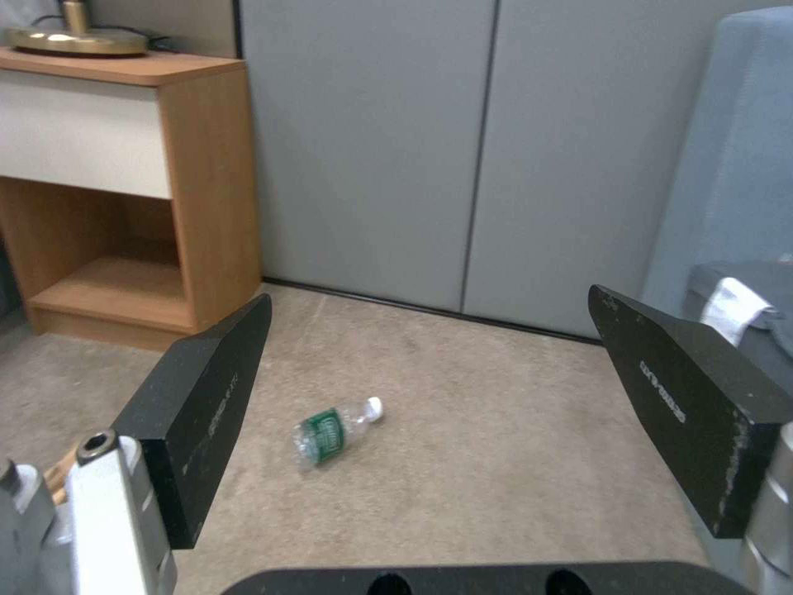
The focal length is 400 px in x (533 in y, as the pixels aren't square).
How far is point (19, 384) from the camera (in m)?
0.808
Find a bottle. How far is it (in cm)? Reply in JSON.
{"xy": [331, 430], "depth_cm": 67.6}
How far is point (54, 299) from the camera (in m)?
0.887
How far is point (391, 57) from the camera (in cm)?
85.2
